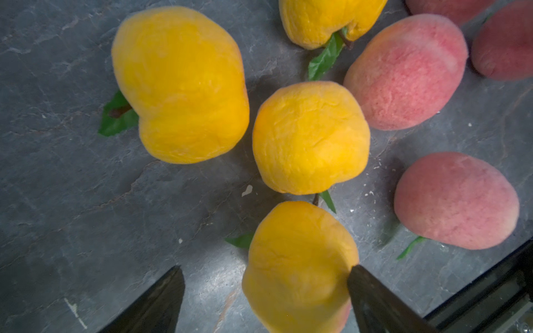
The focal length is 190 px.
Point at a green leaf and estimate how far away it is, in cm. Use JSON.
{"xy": [408, 249], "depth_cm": 18.8}
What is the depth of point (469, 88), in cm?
22.0
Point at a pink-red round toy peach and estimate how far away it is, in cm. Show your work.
Pixel: (456, 199)
Opposite edges: (445, 243), (471, 156)
Apparent span = √((471 − 445)² + (243 − 156)²) = 91 px
Real span ≈ 6.8 cm
Distance from the camera = focal length × real span / apparent span = 190 × 6.8 / 91 = 14.2 cm
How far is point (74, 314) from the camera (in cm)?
13.2
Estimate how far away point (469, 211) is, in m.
0.133
